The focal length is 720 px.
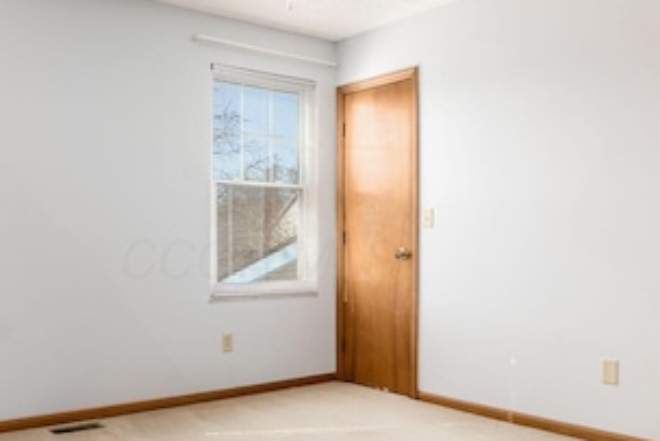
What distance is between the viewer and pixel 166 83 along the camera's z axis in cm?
434

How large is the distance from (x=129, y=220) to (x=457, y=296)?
2025 millimetres

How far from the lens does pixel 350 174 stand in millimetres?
5162

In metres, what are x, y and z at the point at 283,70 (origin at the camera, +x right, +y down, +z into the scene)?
(-0.34, -1.02, 4.96)

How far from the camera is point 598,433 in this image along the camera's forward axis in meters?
3.71

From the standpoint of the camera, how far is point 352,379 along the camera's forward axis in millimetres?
5060

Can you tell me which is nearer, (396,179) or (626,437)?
(626,437)

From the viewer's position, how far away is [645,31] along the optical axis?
3.65 m

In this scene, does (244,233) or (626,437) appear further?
(244,233)

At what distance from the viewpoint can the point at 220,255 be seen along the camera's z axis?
462 cm

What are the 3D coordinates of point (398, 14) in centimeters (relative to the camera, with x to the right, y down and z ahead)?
(41, -130, 469)

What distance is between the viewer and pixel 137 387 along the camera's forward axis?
4107 millimetres

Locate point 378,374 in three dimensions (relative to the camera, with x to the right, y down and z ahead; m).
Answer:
(0.32, 1.05, 4.87)

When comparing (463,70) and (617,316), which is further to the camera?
(463,70)

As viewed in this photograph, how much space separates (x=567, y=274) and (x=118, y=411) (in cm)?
260

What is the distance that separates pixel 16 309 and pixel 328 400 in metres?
1.97

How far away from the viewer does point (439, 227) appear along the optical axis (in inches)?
179

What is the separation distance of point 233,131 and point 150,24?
33.9 inches

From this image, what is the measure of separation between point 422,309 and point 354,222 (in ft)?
2.77

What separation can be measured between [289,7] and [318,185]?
1266 millimetres

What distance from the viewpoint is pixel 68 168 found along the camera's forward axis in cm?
388
